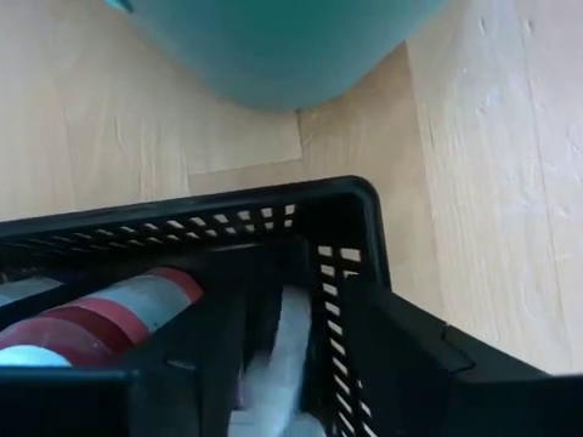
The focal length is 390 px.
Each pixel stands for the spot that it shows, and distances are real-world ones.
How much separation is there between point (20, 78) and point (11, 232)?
0.093 m

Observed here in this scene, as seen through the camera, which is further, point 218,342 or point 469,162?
point 469,162

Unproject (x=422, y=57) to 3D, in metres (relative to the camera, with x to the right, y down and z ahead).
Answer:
(0.052, -0.064, 0.162)

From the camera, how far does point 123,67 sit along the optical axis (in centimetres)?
15.4

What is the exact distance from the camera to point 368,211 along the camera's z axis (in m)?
0.102

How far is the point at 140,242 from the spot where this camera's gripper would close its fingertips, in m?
0.051

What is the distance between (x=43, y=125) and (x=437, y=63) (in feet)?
0.529

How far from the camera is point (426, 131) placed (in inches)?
6.36

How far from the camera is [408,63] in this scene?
6.36 inches

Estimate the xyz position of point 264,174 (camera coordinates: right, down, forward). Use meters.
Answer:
(-0.011, -0.018, 0.157)

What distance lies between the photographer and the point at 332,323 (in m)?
0.142

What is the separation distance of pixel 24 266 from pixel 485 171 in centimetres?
17.9

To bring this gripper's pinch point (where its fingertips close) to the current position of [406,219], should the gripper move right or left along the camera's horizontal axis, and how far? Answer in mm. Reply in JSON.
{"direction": "right", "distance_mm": 45}

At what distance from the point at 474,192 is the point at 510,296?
0.143 ft

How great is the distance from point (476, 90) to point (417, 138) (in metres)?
0.031

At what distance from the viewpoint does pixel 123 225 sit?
0.101 meters

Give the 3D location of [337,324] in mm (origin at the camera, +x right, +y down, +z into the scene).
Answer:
(15, 37, 137)

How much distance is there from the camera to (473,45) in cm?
16.3

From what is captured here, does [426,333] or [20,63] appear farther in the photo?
[20,63]

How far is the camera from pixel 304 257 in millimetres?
152

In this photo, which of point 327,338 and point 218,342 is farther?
point 327,338

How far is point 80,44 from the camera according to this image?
0.502ft

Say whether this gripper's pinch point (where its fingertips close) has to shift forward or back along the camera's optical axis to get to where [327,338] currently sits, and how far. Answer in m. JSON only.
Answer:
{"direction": "forward", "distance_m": 0.037}

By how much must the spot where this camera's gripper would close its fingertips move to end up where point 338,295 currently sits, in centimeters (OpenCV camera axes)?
(1.4, 0.4, 1.7)

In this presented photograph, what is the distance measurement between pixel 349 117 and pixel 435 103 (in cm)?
3.5
